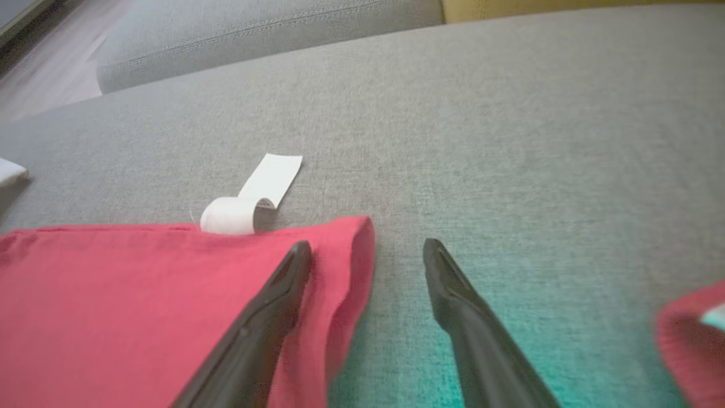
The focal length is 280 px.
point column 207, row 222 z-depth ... 12.7 cm
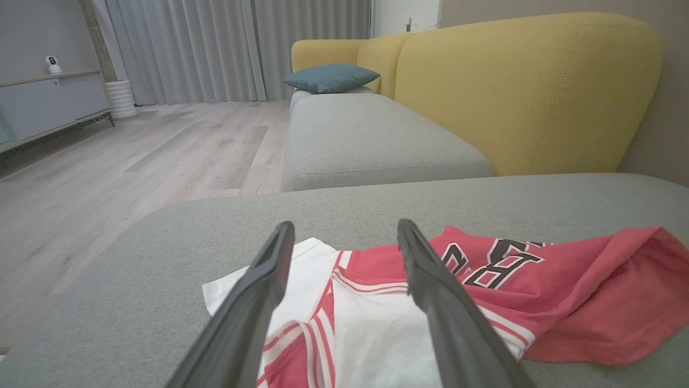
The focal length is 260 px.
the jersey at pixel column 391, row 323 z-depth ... 18.6 cm
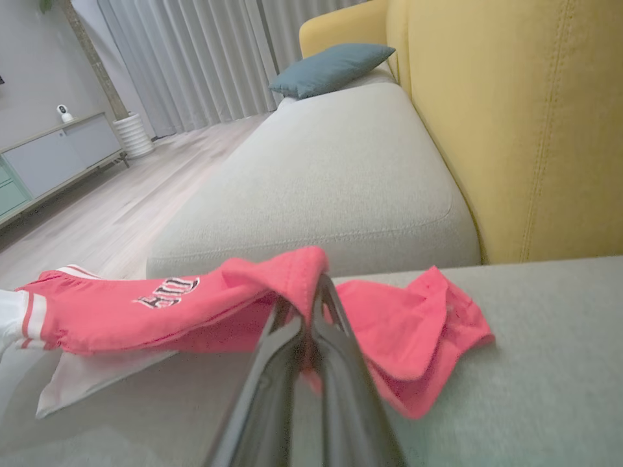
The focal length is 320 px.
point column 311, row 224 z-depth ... 48.6 cm
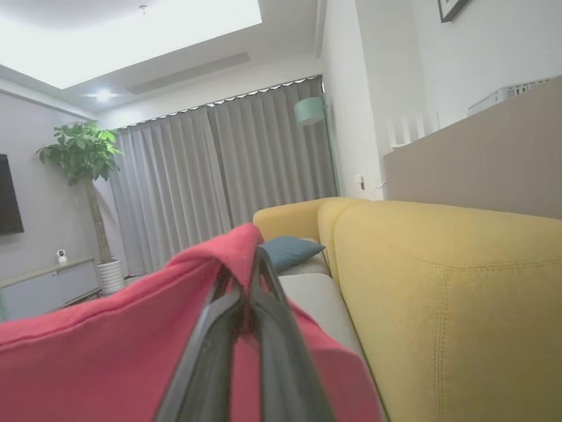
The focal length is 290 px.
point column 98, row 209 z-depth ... 316.1 cm
